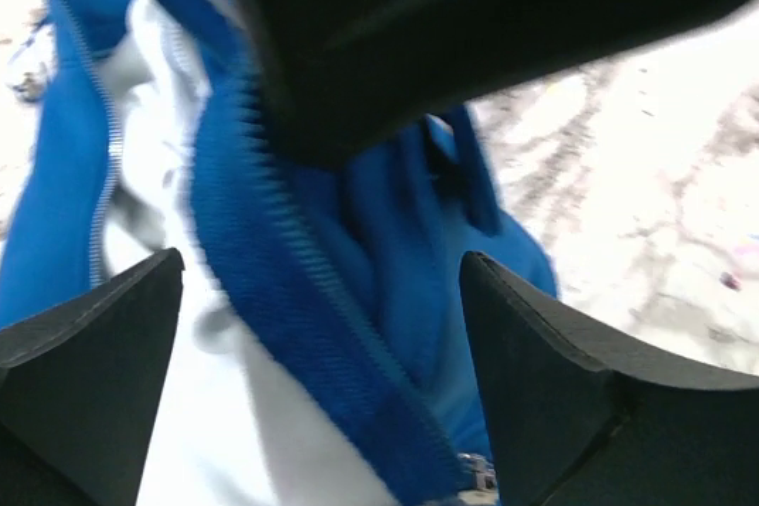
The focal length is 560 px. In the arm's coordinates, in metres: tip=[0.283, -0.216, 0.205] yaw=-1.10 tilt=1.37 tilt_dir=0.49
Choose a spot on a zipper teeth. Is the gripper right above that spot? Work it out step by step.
Zipper teeth: at (116, 141)
Where the gripper would land: (320, 264)
Offset right in the picture ≈ -0.138 m
Offset up in the picture ≈ 0.128 m
Picture right, in the arm's axes = (cos(yaw), sin(yaw)) = (cos(-1.10), sin(-1.10)) = (0.454, -0.891)
Picture up, in the arm's axes = (-sin(yaw), cos(yaw)) = (0.891, 0.454)
Move = offset right × picture right + offset up × picture up = -0.138 × (0.454, -0.891) + 0.128 × (0.891, 0.454) = (0.051, 0.181) m
Target = tip + move = (0.283, -0.216) + (0.051, 0.181) = (0.334, -0.035) m
Distance to move = √(0.051² + 0.181²) = 0.188 m
Lined up (within 0.02 m)? 0.188 ≥ 0.02, so no
